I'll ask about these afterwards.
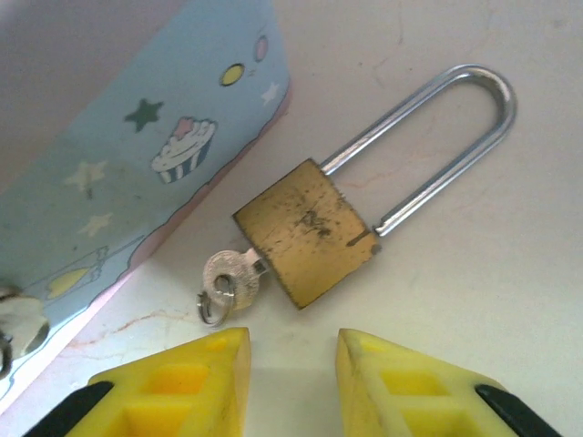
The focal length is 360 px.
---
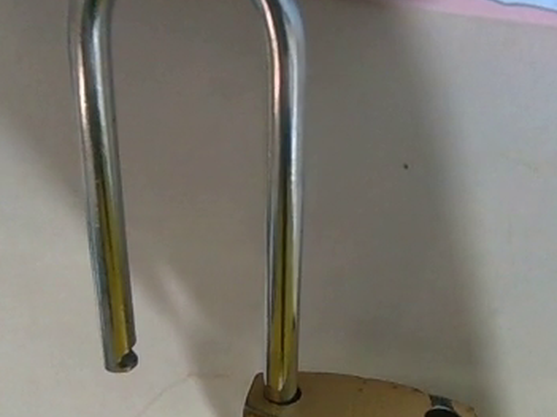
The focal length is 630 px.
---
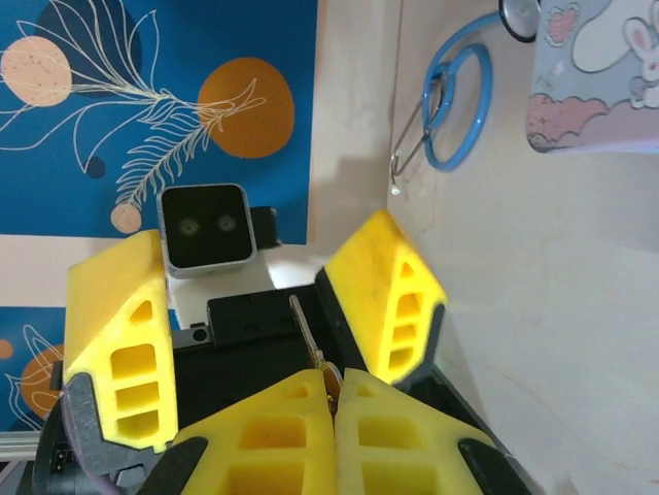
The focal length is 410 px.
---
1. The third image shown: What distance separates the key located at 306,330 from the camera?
17.7 centimetres or so.
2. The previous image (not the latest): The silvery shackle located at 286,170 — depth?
About 7.4 centimetres from the camera.
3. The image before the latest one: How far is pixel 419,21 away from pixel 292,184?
Approximately 3.4 centimetres.
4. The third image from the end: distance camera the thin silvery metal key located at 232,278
The depth is 9.4 centimetres.
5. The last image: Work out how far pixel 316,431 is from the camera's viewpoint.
Estimated at 6.6 centimetres.
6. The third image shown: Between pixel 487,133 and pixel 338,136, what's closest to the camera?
Closer: pixel 487,133
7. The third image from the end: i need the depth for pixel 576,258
9.1 centimetres from the camera.
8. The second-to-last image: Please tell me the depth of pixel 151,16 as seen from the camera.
Its depth is about 11.4 centimetres.
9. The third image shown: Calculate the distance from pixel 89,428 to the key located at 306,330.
They're about 8.9 centimetres apart.
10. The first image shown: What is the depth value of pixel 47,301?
7.5 centimetres.
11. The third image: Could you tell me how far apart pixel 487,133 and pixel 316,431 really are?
~35.3 centimetres
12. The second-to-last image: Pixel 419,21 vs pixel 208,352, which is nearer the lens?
Closer: pixel 419,21
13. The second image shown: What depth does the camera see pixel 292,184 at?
Maybe 7.4 centimetres.
